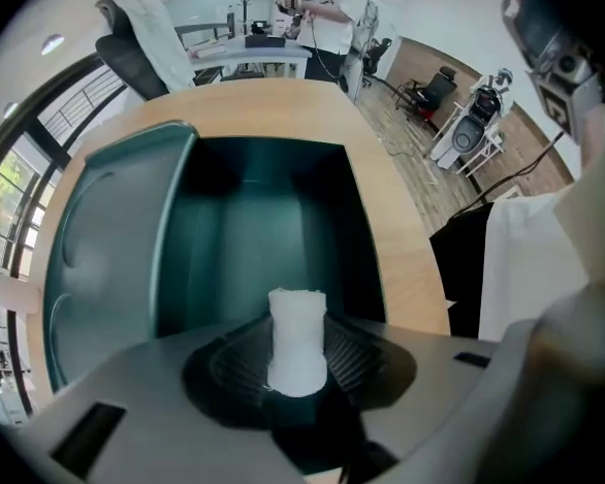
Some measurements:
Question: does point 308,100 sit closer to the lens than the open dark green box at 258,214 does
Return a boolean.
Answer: False

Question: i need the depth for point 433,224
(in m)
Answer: About 1.106 m from the camera.

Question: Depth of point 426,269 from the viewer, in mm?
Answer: Its depth is about 169 mm.

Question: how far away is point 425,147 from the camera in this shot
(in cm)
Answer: 163.6 cm.

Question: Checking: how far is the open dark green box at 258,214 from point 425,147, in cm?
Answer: approx 262.5 cm

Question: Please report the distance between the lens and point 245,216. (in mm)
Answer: About 170 mm from the camera.

